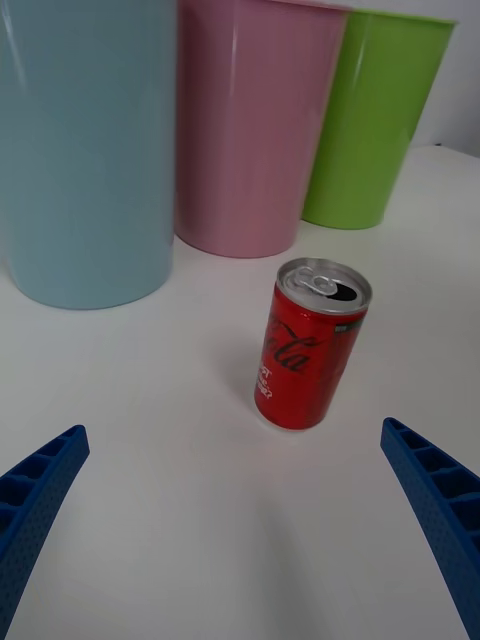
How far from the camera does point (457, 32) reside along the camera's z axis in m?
0.74

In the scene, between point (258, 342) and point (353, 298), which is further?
point (258, 342)

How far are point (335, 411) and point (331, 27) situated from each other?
30.5cm

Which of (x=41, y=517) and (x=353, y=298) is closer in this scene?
(x=41, y=517)

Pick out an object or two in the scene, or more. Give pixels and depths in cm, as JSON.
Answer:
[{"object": "can", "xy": [310, 345], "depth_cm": 21.1}]

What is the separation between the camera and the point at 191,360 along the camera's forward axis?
0.30 m

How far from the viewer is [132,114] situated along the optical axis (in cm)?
26.1

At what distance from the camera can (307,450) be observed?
24.9cm

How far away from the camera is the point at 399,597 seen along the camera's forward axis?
189 millimetres

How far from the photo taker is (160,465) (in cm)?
23.2

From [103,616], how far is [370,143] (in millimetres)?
482

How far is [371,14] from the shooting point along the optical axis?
1.213 ft

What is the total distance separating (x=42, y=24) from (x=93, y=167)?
0.08 meters

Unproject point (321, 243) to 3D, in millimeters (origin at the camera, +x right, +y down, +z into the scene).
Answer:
(102, -97, 486)

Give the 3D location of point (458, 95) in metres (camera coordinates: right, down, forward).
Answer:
(0.484, -0.499, 0.857)

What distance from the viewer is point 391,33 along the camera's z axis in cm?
37.8

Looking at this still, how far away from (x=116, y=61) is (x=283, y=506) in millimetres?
280

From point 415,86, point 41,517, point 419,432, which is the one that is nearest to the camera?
point 41,517
